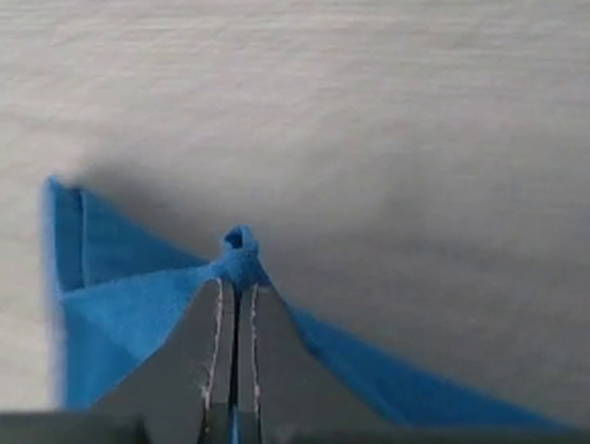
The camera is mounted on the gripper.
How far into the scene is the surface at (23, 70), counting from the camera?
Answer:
277 mm
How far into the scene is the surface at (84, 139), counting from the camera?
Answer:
260 mm
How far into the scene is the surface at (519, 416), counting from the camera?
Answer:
185 mm
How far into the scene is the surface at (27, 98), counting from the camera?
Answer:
274 mm
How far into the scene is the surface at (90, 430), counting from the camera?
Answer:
36 mm
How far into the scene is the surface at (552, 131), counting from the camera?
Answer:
188 mm
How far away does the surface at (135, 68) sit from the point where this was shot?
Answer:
251 mm
